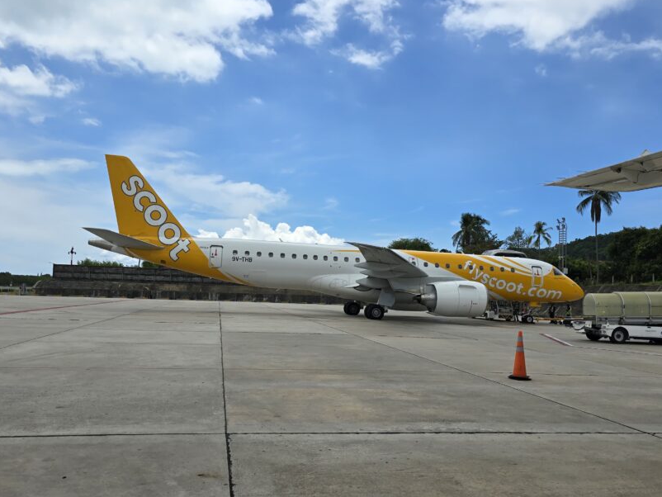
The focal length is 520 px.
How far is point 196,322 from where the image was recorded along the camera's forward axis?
15020 mm

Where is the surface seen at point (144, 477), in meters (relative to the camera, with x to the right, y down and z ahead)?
(-1.14, 1.41, 3.12)

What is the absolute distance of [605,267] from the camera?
62.2m

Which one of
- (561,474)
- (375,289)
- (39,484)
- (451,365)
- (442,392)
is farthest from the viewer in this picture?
(375,289)

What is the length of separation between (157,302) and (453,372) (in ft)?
86.1

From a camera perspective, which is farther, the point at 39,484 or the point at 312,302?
the point at 312,302

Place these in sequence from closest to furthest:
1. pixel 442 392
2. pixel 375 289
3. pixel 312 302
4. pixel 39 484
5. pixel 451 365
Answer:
pixel 39 484 → pixel 442 392 → pixel 451 365 → pixel 375 289 → pixel 312 302

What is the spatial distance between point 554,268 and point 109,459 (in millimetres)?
22427

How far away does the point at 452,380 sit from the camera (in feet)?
23.4

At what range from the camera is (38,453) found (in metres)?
3.45

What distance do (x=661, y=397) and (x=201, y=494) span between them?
606 cm

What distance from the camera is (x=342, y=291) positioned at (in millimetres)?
20881

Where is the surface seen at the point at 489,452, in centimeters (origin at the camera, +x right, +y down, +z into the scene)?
(121, 156, 396)

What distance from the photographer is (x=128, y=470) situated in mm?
3215

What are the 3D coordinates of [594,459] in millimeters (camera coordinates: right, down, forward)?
(1973, 1584, 3913)

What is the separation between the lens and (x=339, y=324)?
1640cm

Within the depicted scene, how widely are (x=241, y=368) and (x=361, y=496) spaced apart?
14.5 feet

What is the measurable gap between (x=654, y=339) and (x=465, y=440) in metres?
13.5

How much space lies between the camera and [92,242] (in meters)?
19.8

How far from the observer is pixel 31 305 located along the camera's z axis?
20.9 meters

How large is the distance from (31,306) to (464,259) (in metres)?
17.6

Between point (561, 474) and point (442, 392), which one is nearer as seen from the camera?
point (561, 474)

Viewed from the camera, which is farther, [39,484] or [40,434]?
[40,434]
